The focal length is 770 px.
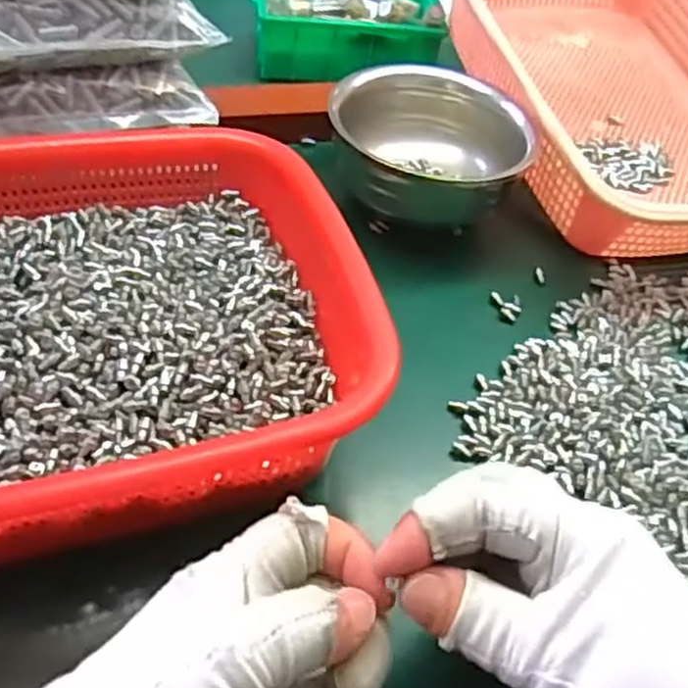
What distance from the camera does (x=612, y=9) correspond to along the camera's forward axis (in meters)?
0.618

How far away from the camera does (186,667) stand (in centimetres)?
20.8

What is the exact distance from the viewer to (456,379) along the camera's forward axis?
39.7cm

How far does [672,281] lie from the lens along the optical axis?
0.471m

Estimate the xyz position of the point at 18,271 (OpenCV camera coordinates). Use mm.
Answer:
(-150, -33, 348)

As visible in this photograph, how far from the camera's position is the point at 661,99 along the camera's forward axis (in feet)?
1.912

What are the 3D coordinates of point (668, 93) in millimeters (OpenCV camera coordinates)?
(252, -195, 587)

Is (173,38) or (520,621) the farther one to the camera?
(173,38)

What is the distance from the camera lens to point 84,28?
39.2cm

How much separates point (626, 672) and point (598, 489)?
0.486ft

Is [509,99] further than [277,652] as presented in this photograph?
Yes

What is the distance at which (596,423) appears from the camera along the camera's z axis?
37.9cm

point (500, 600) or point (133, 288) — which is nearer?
point (500, 600)

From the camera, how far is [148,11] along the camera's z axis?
402 mm

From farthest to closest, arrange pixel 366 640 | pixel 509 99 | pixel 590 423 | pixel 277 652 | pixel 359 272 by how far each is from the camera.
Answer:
pixel 509 99 → pixel 590 423 → pixel 359 272 → pixel 366 640 → pixel 277 652

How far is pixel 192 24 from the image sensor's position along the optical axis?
414 millimetres

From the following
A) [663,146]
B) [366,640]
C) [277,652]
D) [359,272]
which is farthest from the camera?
[663,146]

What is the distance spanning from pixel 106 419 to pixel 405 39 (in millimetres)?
400

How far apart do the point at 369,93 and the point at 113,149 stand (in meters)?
0.164

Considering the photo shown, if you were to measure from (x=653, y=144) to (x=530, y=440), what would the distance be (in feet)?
0.976

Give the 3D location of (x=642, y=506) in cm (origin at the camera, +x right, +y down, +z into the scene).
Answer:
(13.4, 7.2, 35.2)

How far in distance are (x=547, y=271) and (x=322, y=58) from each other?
9.61 inches

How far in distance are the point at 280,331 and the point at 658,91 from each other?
0.410 metres
